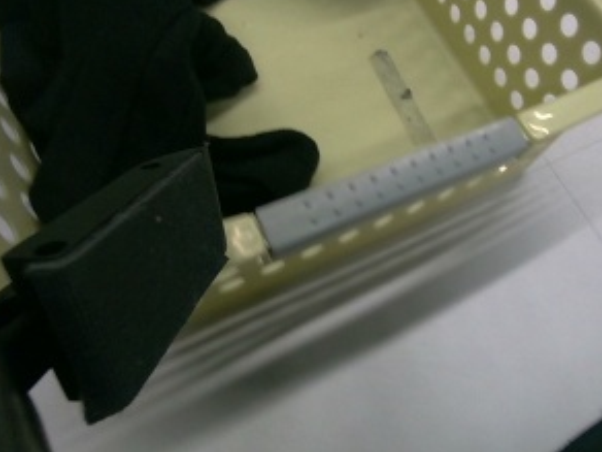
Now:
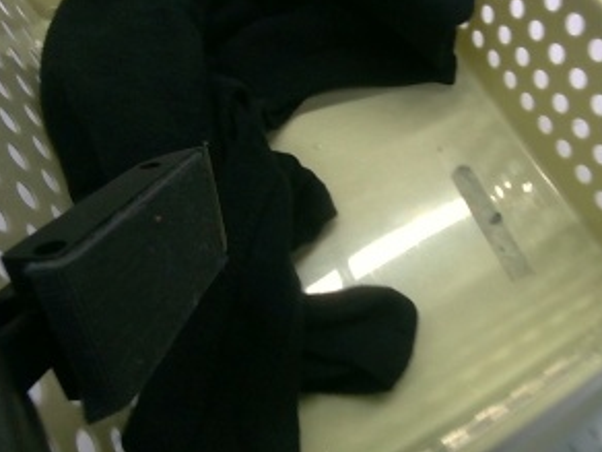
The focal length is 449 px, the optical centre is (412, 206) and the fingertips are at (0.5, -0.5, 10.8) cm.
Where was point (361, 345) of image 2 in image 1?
[264, 168]
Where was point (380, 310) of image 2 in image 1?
[285, 145]
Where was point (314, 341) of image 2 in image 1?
[226, 167]
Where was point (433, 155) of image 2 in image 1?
[354, 40]
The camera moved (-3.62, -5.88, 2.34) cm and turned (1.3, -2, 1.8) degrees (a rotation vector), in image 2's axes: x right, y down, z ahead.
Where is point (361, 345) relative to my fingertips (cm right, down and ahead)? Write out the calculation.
Same point in image 1: (264, 168)
Lens distortion: small
With the camera's turn undone = (264, 168) rotated by (-1.3, 2, -1.8) degrees = (280, 183)
Shift in y = 183 - 345 = -162 px
Pixels from centre = 183 - 206 = -23 px
Depth = (focal length * move down - pixels from centre * move ahead) / shift = (449 * (-5.88) - (-23) * 2.34) / (-162) = (-2640.12 - (-53.82)) / (-162) = -2586.3 / (-162) = 16.0 cm
Right of the camera = (x - centre x) * depth / focal length = (361 - 412) * 16.0 / 449 = -1.8 cm
Down from the camera = (y - centre y) * depth / focal length = (345 - 206) * 16.0 / 449 = 5.0 cm
Offset = (right, down, depth) - fingertips = (-1.8, 5.0, 16.0) - (0.5, -0.5, 10.8) = (-2.3, 5.5, 5.2) cm
Would closing now pinch that exact spot? no
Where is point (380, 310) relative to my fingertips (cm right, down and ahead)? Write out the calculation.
Same point in image 1: (285, 145)
Lens distortion: small
With the camera's turn undone = (285, 145) rotated by (-1.3, 2, -1.8) degrees = (300, 160)
Shift in y = 160 - 310 = -150 px
Pixels from centre = 160 - 206 = -46 px
Depth = (focal length * move down - pixels from centre * move ahead) / shift = (449 * (-5.88) - (-46) * 2.34) / (-150) = (-2640.12 - (-107.64)) / (-150) = -2532.48 / (-150) = 16.9 cm
Right of the camera = (x - centre x) * depth / focal length = (380 - 412) * 16.9 / 449 = -1.2 cm
Down from the camera = (y - centre y) * depth / focal length = (310 - 206) * 16.9 / 449 = 3.9 cm
Offset = (right, down, depth) - fingertips = (-1.2, 3.9, 16.9) - (0.5, -0.5, 10.8) = (-1.7, 4.4, 6.1) cm
Would closing now pinch that exact spot? no
